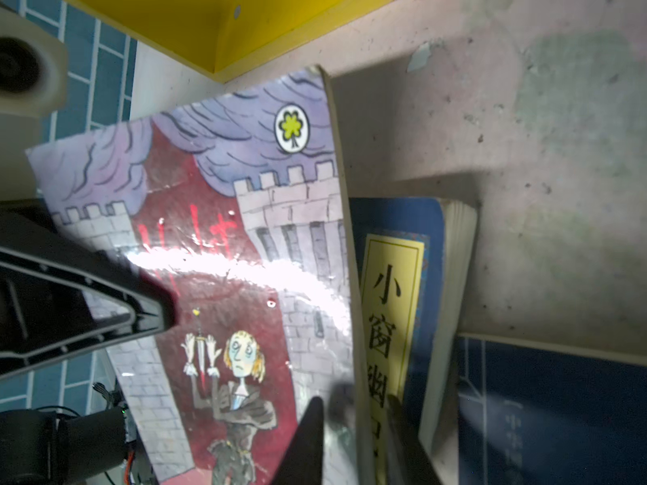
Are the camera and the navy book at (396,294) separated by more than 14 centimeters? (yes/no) no
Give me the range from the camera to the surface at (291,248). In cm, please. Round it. 9
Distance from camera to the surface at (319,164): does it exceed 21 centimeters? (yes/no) no
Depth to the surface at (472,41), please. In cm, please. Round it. 10
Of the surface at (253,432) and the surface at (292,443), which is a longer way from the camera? surface at (253,432)
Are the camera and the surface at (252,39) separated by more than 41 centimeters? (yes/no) no
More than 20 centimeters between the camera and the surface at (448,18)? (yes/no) no
